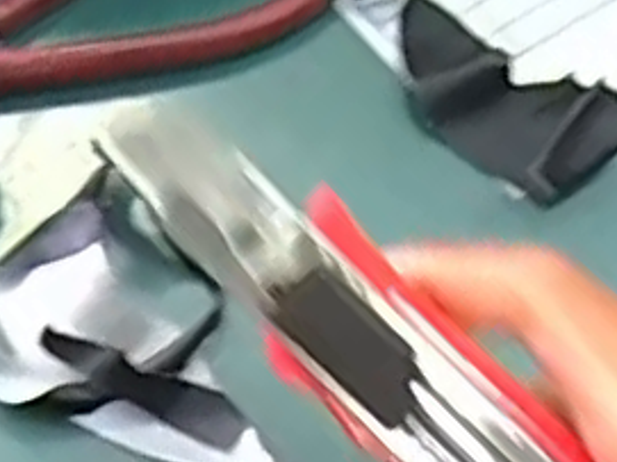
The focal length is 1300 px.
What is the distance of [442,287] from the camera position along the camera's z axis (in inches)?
9.86

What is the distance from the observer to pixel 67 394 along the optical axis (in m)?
0.305

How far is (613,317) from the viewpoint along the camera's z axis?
0.784 feet

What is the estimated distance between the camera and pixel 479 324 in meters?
0.249

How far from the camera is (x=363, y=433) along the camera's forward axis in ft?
0.811

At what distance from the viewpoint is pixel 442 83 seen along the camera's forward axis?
0.360 m

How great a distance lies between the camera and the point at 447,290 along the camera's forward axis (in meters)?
0.250

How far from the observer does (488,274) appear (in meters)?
0.248

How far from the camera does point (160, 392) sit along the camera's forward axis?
0.309 m
